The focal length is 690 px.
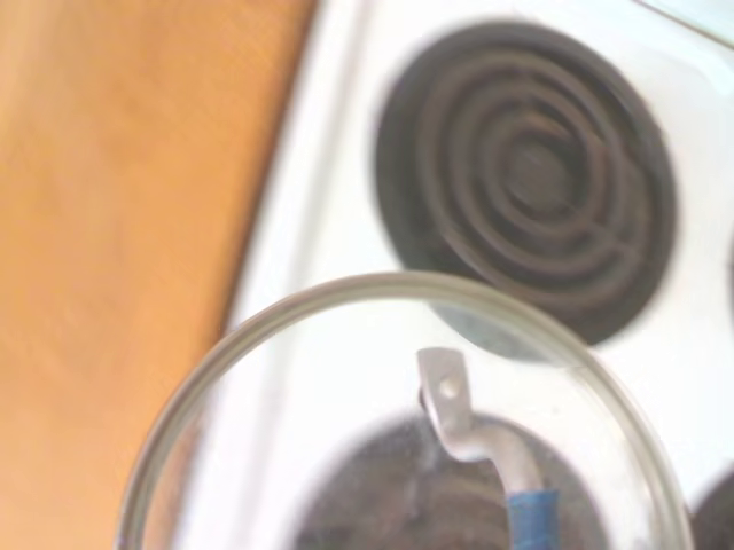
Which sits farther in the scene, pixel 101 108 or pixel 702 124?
pixel 702 124

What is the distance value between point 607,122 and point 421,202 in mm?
128

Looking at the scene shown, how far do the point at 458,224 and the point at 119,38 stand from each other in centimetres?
18.9

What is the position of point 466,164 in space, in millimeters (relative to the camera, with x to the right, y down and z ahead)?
(48, -62, 371)

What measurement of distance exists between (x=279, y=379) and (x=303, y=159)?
11.1 cm

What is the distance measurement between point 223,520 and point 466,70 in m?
0.264

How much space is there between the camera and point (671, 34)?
0.432 metres

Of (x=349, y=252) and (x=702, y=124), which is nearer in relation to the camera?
(x=349, y=252)

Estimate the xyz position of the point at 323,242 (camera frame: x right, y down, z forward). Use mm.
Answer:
(-27, -19, 348)

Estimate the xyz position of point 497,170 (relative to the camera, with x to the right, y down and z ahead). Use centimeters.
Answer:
(6.6, -6.0, 37.6)

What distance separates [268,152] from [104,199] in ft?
0.264

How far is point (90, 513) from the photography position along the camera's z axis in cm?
30.1

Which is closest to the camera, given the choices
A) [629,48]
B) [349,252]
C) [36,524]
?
[36,524]

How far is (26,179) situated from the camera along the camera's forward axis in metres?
0.310

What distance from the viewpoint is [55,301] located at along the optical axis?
12.11 inches

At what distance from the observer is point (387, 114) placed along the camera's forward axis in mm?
365

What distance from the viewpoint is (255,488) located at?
0.324 metres

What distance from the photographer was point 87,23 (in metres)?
0.326

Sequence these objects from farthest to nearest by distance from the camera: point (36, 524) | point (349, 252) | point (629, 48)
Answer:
point (629, 48), point (349, 252), point (36, 524)

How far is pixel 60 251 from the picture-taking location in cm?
31.1

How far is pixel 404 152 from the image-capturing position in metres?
0.364

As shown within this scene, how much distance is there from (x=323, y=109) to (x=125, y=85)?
0.096 metres

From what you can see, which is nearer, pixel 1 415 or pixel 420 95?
pixel 1 415
